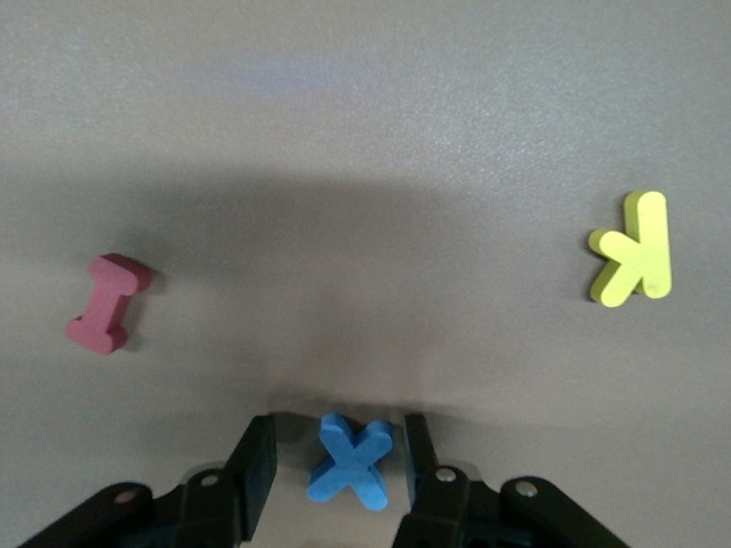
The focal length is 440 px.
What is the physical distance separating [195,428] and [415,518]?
0.313 ft

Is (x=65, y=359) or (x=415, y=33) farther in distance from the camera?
(x=65, y=359)

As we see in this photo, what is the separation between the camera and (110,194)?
5.48 inches

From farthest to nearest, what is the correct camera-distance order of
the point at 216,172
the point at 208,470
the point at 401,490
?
the point at 401,490, the point at 216,172, the point at 208,470

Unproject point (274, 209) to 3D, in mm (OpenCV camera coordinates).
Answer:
(-29, -21, 139)

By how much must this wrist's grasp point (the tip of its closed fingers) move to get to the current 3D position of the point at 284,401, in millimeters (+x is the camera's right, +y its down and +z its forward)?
(-18, -16, -11)

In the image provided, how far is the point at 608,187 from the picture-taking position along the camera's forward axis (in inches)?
5.29

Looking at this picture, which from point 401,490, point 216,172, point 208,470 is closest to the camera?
point 208,470

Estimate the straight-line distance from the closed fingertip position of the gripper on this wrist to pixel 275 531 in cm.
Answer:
4.3

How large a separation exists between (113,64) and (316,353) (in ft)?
0.356

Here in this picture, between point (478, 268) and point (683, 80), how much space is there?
0.262ft

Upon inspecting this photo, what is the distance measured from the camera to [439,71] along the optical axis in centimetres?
12.9

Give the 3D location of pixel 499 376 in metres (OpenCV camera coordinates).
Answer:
(0.044, 0.034, 0.148)

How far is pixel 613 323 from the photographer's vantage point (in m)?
0.143

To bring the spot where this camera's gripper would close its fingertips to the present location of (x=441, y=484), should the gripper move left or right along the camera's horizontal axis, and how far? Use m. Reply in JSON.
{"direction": "right", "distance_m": 0.029}

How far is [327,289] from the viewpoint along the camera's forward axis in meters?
0.144

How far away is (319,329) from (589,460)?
0.346ft

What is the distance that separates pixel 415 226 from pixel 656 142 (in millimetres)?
76

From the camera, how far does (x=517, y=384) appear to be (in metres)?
0.148

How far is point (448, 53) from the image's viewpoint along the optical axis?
0.128 meters

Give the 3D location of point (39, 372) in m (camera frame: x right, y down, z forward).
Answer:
(-0.115, 0.034, 0.153)

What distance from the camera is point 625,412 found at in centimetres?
15.0

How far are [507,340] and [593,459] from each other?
0.055m

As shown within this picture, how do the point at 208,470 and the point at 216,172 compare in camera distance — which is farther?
the point at 216,172

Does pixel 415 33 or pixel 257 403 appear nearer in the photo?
pixel 415 33

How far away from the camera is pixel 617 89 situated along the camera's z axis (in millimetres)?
128

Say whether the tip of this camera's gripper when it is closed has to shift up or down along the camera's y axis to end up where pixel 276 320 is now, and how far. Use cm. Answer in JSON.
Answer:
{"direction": "up", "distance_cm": 4.5}
